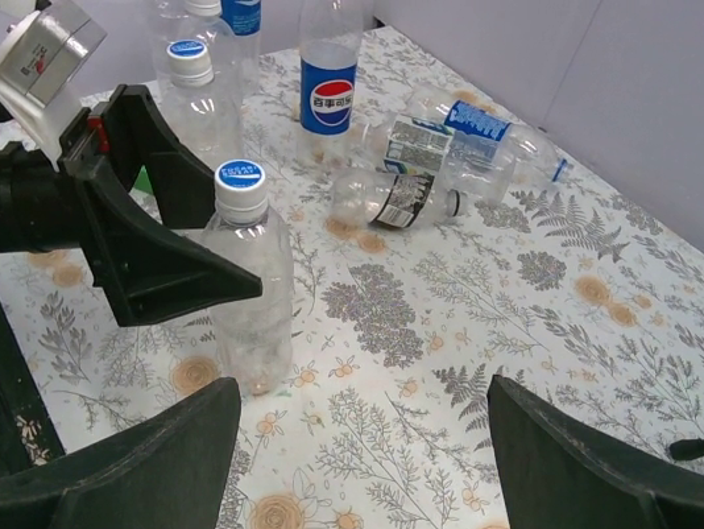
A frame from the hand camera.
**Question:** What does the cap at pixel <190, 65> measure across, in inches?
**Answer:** 1.2 in

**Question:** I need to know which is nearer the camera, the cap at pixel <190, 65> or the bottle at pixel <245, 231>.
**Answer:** Looks like the bottle.

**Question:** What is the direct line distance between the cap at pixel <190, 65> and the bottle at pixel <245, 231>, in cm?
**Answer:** About 15.5 cm, straight-line.

